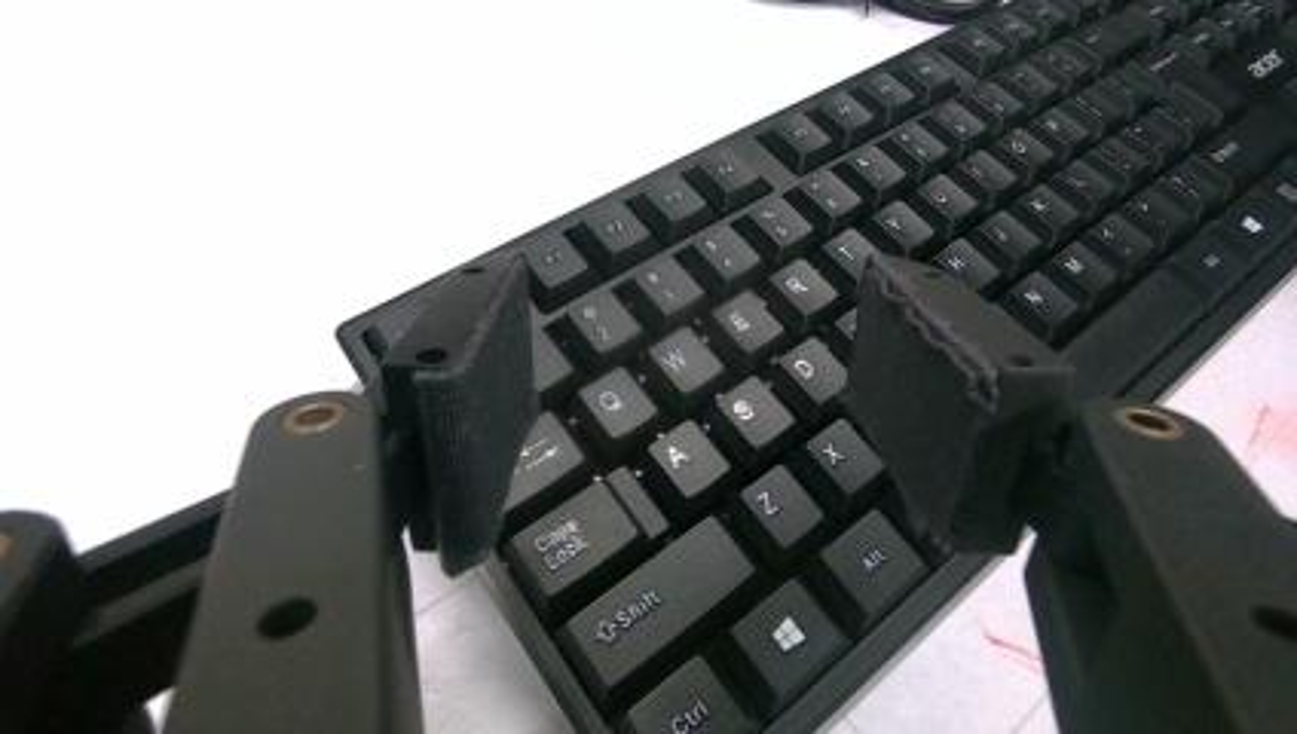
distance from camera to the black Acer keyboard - 20 cm
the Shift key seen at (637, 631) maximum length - 4 cm
